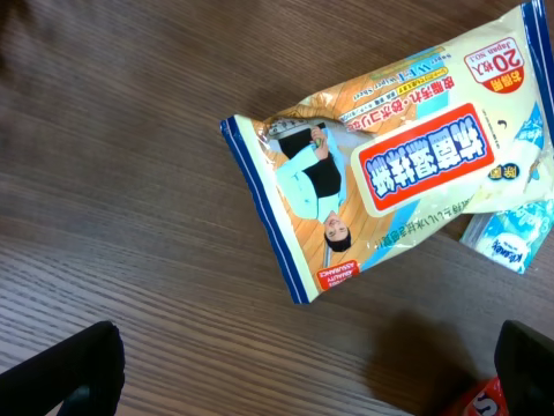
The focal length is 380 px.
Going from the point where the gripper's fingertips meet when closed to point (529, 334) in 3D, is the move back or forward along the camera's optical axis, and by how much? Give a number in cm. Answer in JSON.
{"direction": "back", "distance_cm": 1.7}

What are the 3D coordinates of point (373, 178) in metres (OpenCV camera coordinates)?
(0.063, -0.019, 0.242)

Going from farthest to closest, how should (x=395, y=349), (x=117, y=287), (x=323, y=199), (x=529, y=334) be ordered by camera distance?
(x=395, y=349) > (x=117, y=287) > (x=323, y=199) > (x=529, y=334)

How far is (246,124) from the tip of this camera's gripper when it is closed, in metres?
0.16

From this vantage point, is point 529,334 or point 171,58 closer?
point 529,334

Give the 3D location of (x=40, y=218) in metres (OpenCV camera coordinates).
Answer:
(-0.159, 0.007, 0.267)

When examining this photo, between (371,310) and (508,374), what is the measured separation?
0.22 m

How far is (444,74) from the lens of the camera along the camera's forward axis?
0.747ft

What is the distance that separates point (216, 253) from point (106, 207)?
0.08 m

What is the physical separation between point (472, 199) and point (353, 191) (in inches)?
3.30

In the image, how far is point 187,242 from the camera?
0.911ft

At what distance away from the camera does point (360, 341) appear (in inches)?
12.11

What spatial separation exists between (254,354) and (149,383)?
3.33 inches

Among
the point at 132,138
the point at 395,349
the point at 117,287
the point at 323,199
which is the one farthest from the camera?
the point at 395,349

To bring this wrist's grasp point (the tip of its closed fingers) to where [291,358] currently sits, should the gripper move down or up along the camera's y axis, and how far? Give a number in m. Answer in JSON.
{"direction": "down", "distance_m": 0.090}

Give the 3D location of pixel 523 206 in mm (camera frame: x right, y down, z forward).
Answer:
(181, -1, 259)

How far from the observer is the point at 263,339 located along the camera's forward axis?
11.84 inches

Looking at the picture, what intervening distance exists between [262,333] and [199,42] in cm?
21.7

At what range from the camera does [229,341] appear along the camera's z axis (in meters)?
0.30

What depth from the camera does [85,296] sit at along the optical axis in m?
0.28

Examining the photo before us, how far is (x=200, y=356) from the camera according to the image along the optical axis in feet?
0.98

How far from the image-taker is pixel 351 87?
0.24 metres

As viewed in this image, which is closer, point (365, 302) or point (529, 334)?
point (529, 334)

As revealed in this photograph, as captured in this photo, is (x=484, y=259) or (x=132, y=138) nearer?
(x=132, y=138)

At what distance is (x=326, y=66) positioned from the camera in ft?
0.84

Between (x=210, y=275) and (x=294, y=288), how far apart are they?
6.5 centimetres

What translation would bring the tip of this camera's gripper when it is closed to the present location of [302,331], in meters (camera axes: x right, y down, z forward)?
(0.014, 0.065, 0.206)
